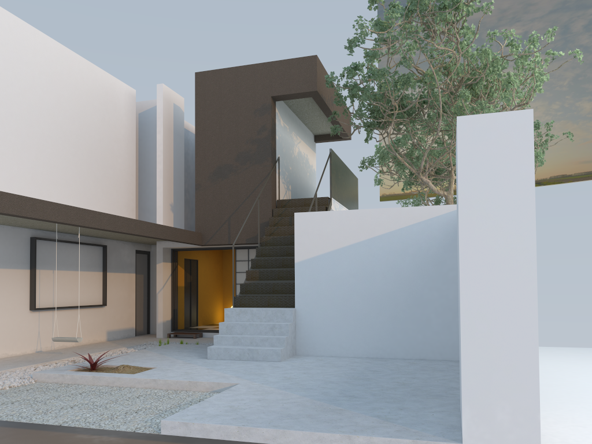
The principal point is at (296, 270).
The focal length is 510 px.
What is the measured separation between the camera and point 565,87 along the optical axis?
18.6m

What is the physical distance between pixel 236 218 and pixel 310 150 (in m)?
3.81

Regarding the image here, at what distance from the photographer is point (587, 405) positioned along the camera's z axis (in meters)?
7.71

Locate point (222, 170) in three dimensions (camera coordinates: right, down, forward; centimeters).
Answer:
(-156, -211, 1083)

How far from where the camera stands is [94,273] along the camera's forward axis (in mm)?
10529

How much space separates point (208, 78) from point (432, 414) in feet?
29.9

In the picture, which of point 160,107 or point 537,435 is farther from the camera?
point 160,107

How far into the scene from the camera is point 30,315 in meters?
8.94

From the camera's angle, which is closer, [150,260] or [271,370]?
[271,370]

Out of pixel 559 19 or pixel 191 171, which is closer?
pixel 191 171

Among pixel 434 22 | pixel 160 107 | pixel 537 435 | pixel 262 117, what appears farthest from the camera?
pixel 160 107

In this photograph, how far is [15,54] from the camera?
872 centimetres

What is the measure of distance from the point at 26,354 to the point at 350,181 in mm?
8004

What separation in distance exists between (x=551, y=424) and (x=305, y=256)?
4.12m

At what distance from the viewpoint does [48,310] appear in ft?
30.6

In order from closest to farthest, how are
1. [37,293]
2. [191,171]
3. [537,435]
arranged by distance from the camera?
[537,435]
[37,293]
[191,171]

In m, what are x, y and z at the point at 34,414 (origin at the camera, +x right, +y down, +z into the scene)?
(-2.46, 1.36, 4.80)

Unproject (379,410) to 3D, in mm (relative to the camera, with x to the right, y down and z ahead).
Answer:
(724, 1212, 4421)

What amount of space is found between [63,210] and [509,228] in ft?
19.4

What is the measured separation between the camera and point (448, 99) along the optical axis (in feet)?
30.8

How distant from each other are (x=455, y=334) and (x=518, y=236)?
4.17 m

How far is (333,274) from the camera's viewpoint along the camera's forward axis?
25.8ft

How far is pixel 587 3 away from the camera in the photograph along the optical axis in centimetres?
1813
